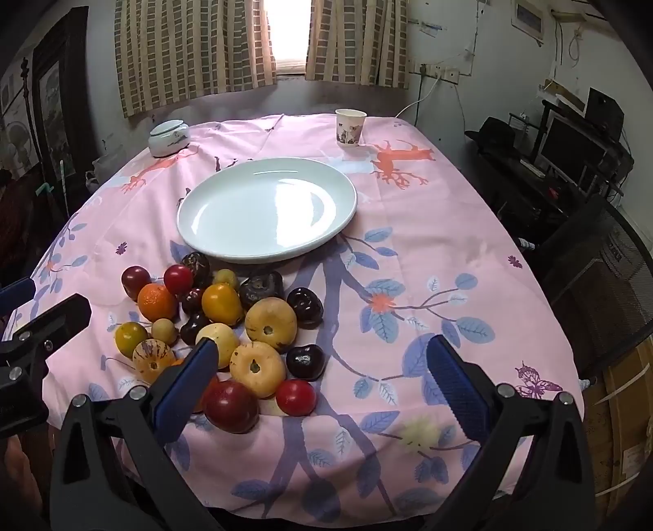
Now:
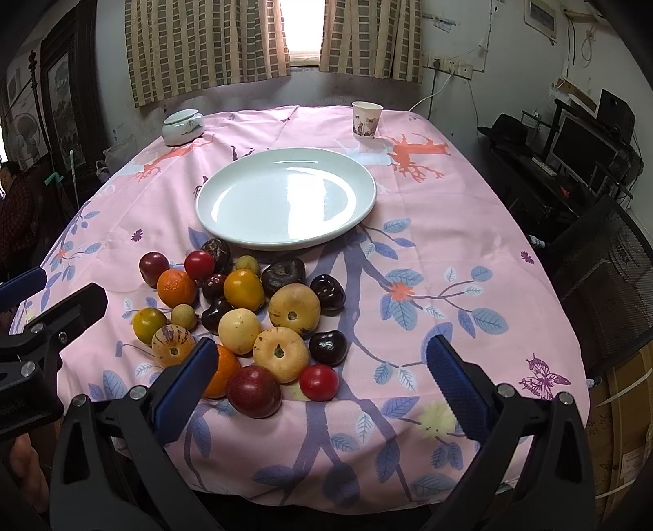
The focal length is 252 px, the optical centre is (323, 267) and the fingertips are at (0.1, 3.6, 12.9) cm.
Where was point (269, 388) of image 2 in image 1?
[244, 404]
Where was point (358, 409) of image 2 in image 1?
[336, 425]
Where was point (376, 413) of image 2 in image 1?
[354, 428]
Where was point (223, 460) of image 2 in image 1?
[202, 474]
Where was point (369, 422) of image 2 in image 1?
[348, 438]
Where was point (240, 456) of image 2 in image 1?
[219, 470]
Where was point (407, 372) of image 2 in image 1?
[388, 385]
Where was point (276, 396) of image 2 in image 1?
[251, 411]
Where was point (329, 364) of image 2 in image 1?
[306, 379]
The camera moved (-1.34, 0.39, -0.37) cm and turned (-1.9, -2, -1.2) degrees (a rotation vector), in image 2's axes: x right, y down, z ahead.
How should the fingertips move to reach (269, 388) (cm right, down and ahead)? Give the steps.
In image 1: (244, 404)
Lens distortion: too large to triangulate
Depth by eye ~ 15.6 cm
Right of the camera ~ -3.7 cm
Down from the camera ~ 8.3 cm
From the fingertips = (right, down, depth) - fingertips = (-3.7, 8.3, 15.6) - (0.1, 3.6, 12.9) = (-3.8, 4.7, 2.7) cm
Is that point where the fingertips would close? no
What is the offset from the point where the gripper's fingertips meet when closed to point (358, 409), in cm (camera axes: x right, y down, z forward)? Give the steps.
In image 1: (336, 425)
Lens distortion: too large to triangulate
Depth by eye ~ 16.3 cm
Right of the camera ~ 2.6 cm
Down from the camera ~ 10.5 cm
From the fingertips = (right, down, depth) - fingertips = (2.6, 10.5, 16.3) - (0.1, 3.6, 12.9) = (2.5, 6.9, 3.4) cm
Is that point where the fingertips would close? no
